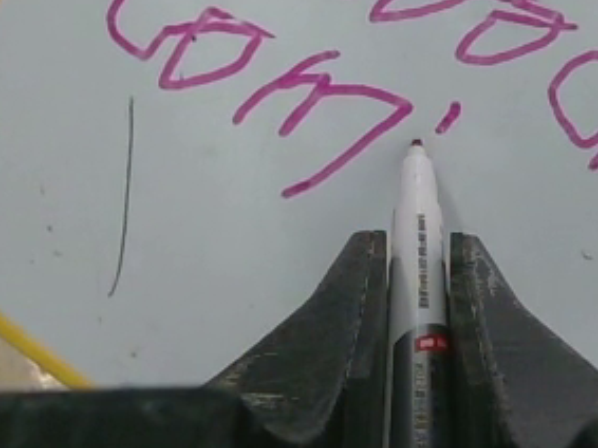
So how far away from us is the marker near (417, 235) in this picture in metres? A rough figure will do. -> Roughly 0.14 metres
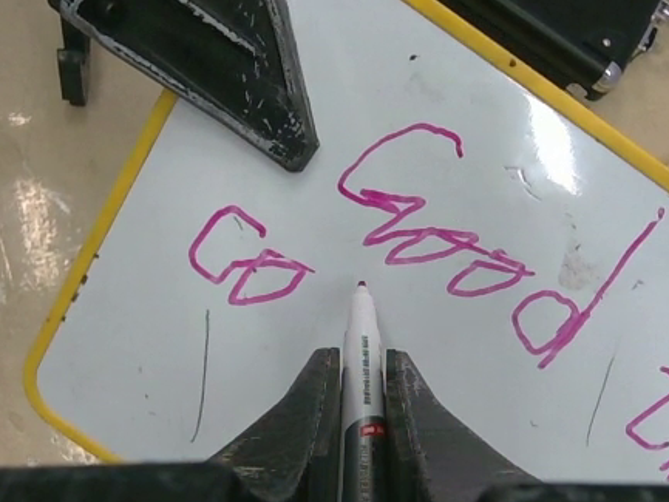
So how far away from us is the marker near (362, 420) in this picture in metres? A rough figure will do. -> Roughly 0.11 metres
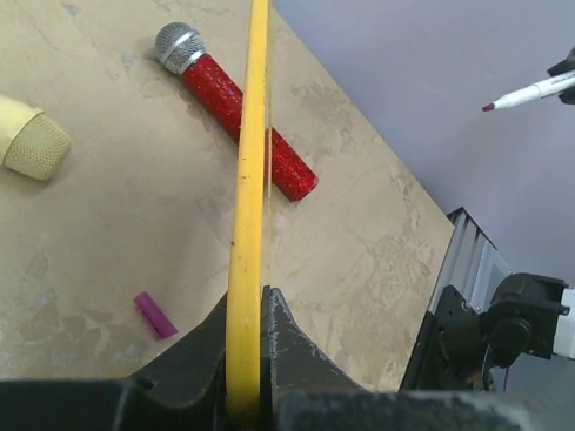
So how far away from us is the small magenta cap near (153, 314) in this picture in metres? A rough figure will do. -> Roughly 0.35 metres
